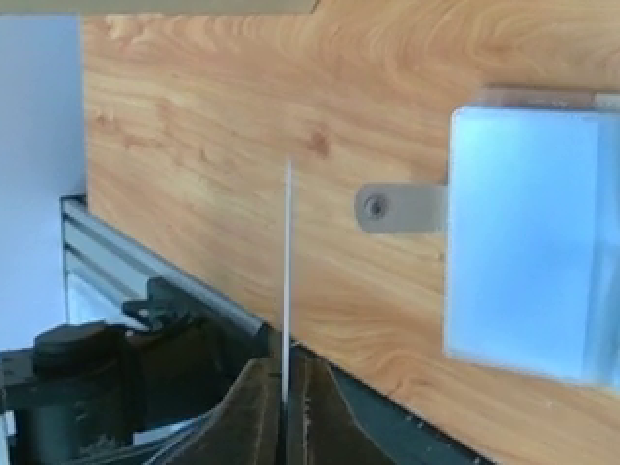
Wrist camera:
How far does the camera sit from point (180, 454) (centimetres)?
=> The camera is 9.7 centimetres from point (180, 454).
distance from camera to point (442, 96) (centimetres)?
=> It's 35.8 centimetres away.
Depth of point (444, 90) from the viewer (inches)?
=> Roughly 14.1 inches.
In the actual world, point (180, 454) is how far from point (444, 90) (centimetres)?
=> Straight line: 28.3 centimetres.
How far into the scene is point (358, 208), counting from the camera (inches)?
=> Looks like 13.9 inches.
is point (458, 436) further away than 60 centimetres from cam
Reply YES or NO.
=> NO
